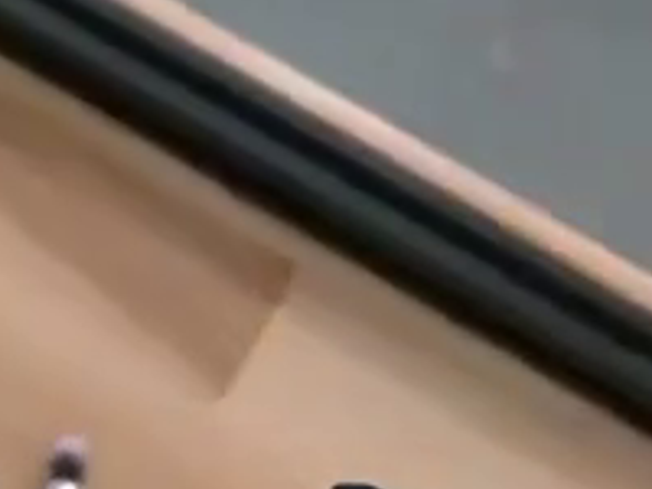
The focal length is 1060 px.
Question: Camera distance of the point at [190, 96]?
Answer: 266 mm

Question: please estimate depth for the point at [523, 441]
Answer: 272 mm

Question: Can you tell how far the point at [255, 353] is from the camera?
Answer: 259 mm

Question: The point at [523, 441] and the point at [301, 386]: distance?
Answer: 56 mm

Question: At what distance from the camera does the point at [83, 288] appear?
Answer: 252 mm

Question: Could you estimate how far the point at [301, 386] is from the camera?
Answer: 259 mm

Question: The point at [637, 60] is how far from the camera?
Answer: 1433 mm

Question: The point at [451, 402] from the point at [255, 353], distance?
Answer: 50 mm

